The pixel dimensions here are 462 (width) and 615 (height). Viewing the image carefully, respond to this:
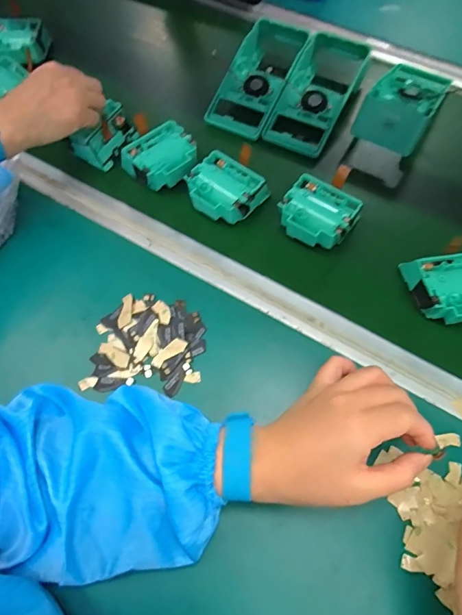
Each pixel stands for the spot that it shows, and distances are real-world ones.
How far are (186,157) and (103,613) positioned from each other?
17.54 inches

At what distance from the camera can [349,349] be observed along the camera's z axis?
40.3 centimetres

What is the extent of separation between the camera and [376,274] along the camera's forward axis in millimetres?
453

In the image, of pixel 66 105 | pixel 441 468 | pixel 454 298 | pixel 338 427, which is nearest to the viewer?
pixel 338 427

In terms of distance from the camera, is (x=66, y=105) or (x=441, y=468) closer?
(x=441, y=468)

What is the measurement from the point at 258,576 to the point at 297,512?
0.190 ft

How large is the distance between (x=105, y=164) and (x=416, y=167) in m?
0.392

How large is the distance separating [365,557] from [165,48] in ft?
2.669

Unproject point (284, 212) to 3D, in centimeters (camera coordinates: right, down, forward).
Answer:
(5.8, -10.2, 44.2)

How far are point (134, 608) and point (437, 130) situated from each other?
62.7cm

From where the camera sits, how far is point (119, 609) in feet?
1.049

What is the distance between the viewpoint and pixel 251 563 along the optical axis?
337 mm

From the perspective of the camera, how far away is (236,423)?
34.5cm

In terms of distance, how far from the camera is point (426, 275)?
40.1 cm

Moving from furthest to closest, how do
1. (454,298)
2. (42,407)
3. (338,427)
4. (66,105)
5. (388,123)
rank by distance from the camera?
(388,123) → (66,105) → (454,298) → (42,407) → (338,427)

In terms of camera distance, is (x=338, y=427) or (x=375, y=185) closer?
(x=338, y=427)

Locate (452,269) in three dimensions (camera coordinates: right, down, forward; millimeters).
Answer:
(216, -37, 404)

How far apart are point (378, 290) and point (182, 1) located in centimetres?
65.6

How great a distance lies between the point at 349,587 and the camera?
1.056 ft

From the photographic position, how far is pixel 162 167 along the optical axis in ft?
1.553

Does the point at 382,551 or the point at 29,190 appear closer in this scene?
the point at 382,551

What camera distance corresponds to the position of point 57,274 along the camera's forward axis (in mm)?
454

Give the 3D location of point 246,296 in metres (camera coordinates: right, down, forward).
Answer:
(0.016, -0.012, 0.435)
